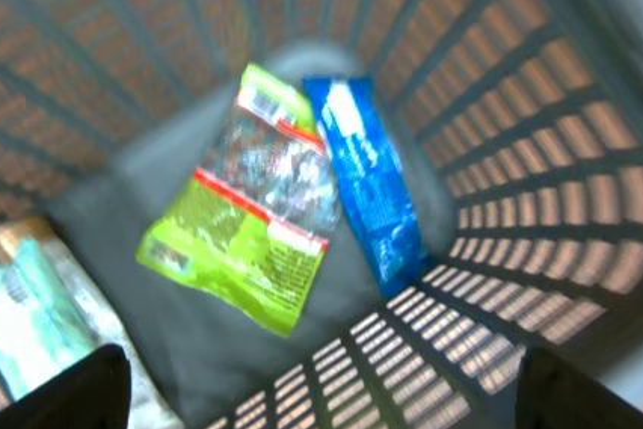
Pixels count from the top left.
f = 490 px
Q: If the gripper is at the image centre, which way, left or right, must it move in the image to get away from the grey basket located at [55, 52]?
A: right
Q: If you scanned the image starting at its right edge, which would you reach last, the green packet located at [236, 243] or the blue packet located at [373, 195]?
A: the green packet
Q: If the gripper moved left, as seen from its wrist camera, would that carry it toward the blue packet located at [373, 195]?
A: no
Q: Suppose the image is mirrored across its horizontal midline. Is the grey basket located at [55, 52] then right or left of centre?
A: left
